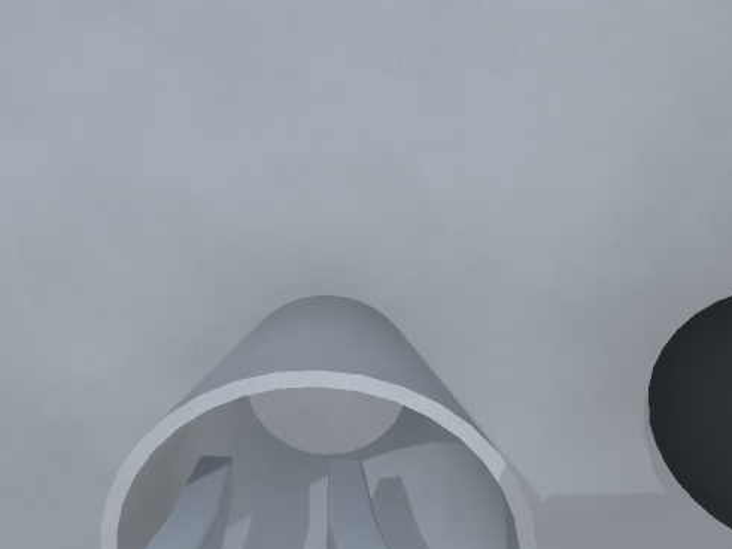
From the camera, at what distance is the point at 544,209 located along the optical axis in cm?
16.2

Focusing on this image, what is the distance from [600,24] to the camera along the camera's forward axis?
0.15 metres

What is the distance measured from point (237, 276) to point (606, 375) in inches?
4.68

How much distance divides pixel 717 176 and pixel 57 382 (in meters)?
0.21

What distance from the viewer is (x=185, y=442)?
12.3 centimetres

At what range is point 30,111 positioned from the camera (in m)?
0.15

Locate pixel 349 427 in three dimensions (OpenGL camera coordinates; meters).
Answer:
(-0.005, -0.049, -0.174)

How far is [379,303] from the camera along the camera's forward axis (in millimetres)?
168

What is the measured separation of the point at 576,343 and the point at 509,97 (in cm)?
7.7

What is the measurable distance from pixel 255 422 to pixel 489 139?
110 mm

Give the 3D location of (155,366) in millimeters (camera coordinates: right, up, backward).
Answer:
(-68, -30, -170)

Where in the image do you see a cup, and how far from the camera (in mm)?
(284, 482), 161 mm

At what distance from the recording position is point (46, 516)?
0.604ft

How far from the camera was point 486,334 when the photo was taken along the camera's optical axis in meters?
0.17

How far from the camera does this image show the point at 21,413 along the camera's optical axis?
0.567 ft
